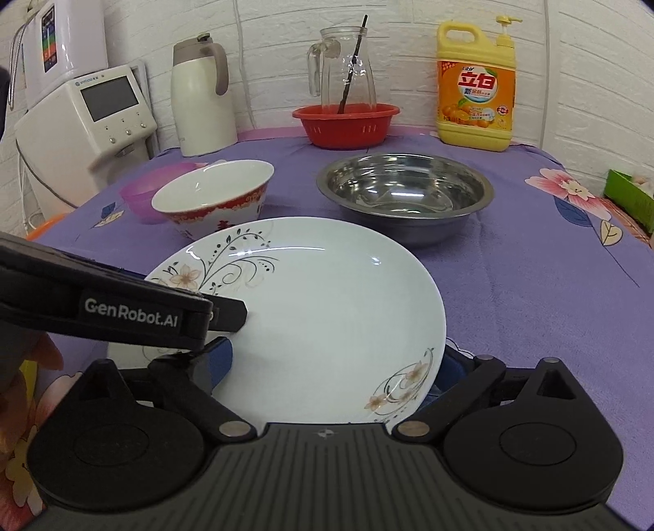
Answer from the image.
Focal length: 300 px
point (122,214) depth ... 349 millimetres
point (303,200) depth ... 316 millimetres
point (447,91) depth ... 431 millimetres
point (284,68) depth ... 549 millimetres
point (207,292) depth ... 193 millimetres
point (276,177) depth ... 381 millimetres
